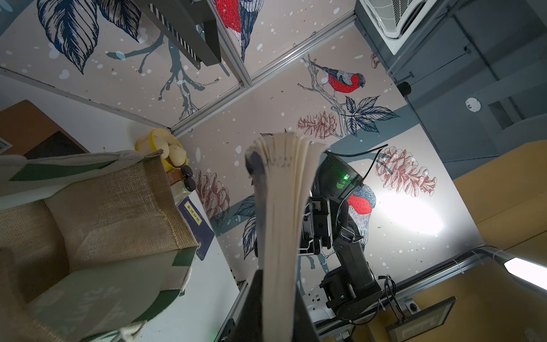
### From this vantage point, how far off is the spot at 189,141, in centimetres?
93.9 cm.

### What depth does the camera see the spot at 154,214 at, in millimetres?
317 mm.

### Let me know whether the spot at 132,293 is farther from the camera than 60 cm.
Nope.

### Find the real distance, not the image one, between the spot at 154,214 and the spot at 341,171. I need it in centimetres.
31.5 cm.

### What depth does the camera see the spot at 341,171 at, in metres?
0.313 m.

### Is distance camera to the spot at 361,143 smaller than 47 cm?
Nope.

